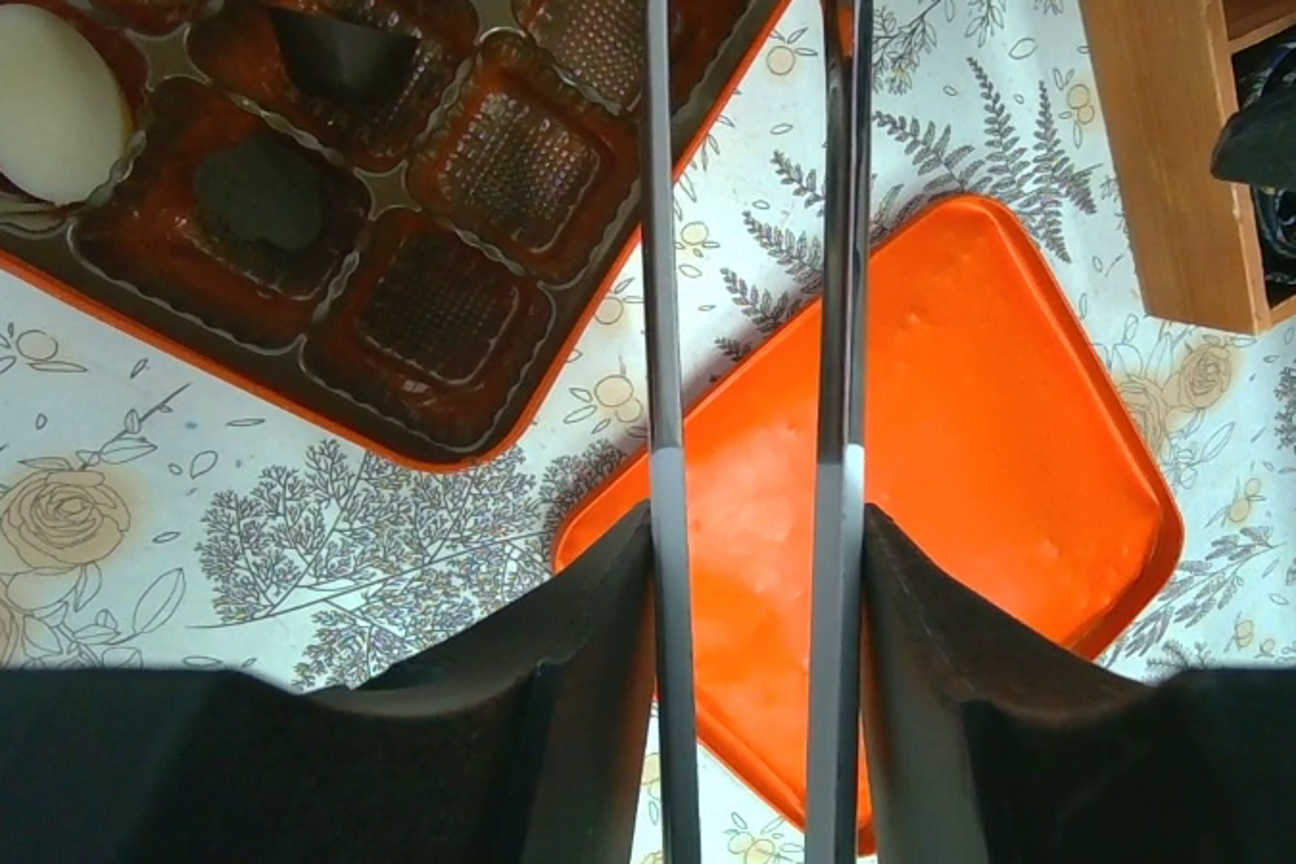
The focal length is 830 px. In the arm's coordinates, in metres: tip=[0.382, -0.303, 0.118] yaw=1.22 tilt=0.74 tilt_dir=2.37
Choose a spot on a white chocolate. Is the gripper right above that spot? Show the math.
White chocolate: at (41, 96)
Where the gripper would land: (637, 403)
Gap right in the picture ≈ -0.125 m
Gap up in the picture ≈ 0.077 m
Picture right, in the arm's axes = (cos(yaw), sin(yaw)) = (cos(1.22), sin(1.22)) = (0.344, 0.939)
Picture up, in the arm's axes = (-sin(yaw), cos(yaw)) = (-0.939, 0.344)
Move = gap right × picture right + gap up × picture up = -0.125 × (0.344, 0.939) + 0.077 × (-0.939, 0.344) = (-0.115, -0.091) m
Goal = tip + move = (0.382, -0.303) + (-0.115, -0.091) = (0.267, -0.394) m
Distance to move = √((-0.115)² + (-0.091)²) = 0.147 m
Lined up (within 0.02 m)? 0.147 ≥ 0.02, so no
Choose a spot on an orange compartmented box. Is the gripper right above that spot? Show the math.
Orange compartmented box: at (398, 327)
Where the gripper would land: (637, 403)
Gap right in the picture ≈ -0.064 m
Gap up in the picture ≈ 0.026 m
Picture right, in the arm's axes = (cos(yaw), sin(yaw)) = (cos(1.22), sin(1.22)) = (0.344, 0.939)
Picture up, in the arm's axes = (-sin(yaw), cos(yaw)) = (-0.939, 0.344)
Move = gap right × picture right + gap up × picture up = -0.064 × (0.344, 0.939) + 0.026 × (-0.939, 0.344) = (-0.046, -0.051) m
Goal = tip + move = (0.382, -0.303) + (-0.046, -0.051) = (0.336, -0.354) m
Distance to move = √((-0.046)² + (-0.051)²) = 0.069 m
Lined up (within 0.02 m)? 0.069 ≥ 0.02, so no
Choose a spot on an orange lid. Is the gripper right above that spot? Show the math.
Orange lid: at (1014, 479)
Where the gripper would land: (637, 403)
Gap right in the picture ≈ 0.137 m
Gap up in the picture ≈ -0.036 m
Picture right, in the arm's axes = (cos(yaw), sin(yaw)) = (cos(1.22), sin(1.22)) = (0.344, 0.939)
Picture up, in the arm's axes = (-sin(yaw), cos(yaw)) = (-0.939, 0.344)
Move = gap right × picture right + gap up × picture up = 0.137 × (0.344, 0.939) + (-0.036) × (-0.939, 0.344) = (0.081, 0.116) m
Goal = tip + move = (0.382, -0.303) + (0.081, 0.116) = (0.463, -0.187) m
Distance to move = √(0.081² + 0.116²) = 0.141 m
Lined up (within 0.02 m)? 0.141 ≥ 0.02, so no
